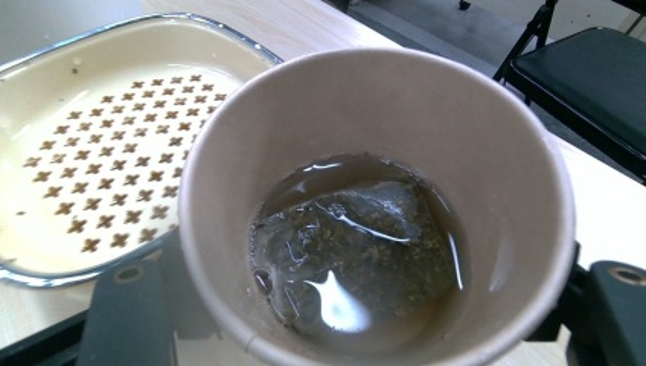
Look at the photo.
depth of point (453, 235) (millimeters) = 116
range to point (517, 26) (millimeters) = 1754
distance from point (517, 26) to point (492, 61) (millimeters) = 408
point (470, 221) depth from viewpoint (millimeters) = 106
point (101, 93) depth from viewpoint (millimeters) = 190
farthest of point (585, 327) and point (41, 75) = point (41, 75)
